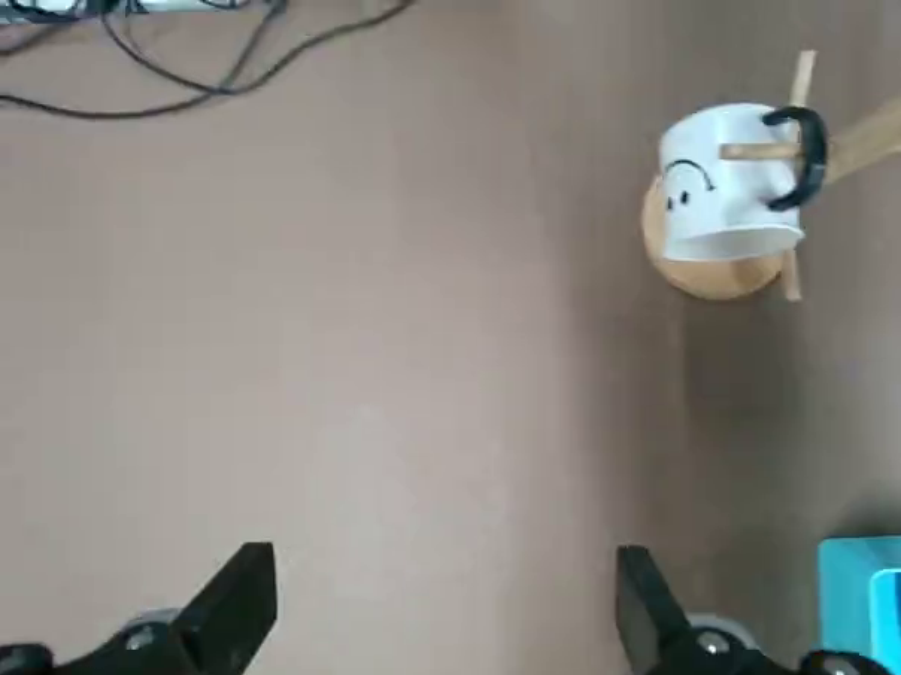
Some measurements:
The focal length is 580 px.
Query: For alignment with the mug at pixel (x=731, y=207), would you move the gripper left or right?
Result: Right.
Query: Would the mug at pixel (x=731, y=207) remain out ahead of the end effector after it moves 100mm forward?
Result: Yes.
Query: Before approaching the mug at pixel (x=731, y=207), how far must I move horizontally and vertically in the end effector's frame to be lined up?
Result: Right 168mm / up 125mm.
